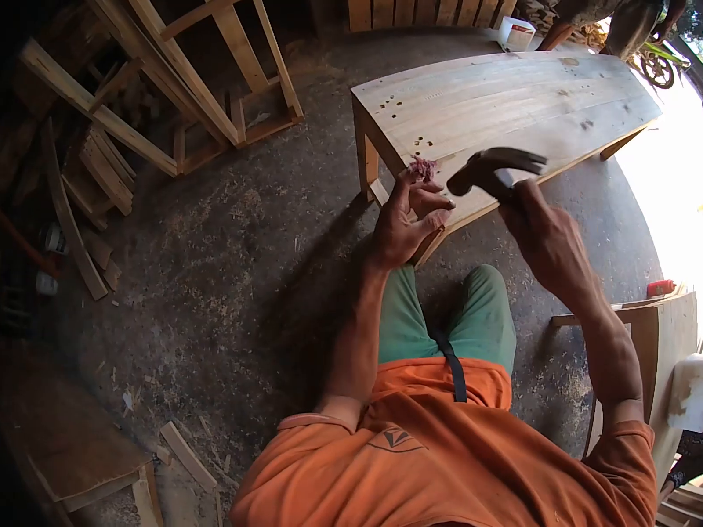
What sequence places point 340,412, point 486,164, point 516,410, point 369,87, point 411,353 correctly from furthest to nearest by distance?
1. point 516,410
2. point 411,353
3. point 369,87
4. point 340,412
5. point 486,164

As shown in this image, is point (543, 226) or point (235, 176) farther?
point (235, 176)

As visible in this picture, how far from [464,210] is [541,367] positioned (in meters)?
0.72

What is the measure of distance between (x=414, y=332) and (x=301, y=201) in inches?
23.01

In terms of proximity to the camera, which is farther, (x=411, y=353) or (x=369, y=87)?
(x=411, y=353)

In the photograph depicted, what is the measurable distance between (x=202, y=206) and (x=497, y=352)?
1096 millimetres

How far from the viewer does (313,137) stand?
3.119 feet

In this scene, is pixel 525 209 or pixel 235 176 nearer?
pixel 525 209

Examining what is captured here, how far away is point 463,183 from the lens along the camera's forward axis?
0.28 metres

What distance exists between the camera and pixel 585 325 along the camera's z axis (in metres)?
0.21

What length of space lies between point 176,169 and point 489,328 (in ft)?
4.31

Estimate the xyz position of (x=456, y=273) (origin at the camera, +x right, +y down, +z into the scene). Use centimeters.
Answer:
(31.8, 3.0, 77.9)

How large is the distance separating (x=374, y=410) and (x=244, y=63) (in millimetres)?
1331

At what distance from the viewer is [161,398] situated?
0.82 meters

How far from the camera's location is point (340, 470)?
0.19 meters

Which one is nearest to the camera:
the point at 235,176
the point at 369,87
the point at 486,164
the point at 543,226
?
the point at 543,226

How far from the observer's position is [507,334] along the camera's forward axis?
1.697 ft

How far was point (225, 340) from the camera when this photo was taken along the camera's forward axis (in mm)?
821

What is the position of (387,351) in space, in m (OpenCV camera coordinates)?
(0.067, 0.169, 0.494)

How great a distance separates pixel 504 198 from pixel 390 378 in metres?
0.36

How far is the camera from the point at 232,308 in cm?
84.2

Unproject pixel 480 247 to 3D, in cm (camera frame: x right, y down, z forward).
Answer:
(41.1, -5.3, 79.4)

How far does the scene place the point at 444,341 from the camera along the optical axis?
1.744 ft
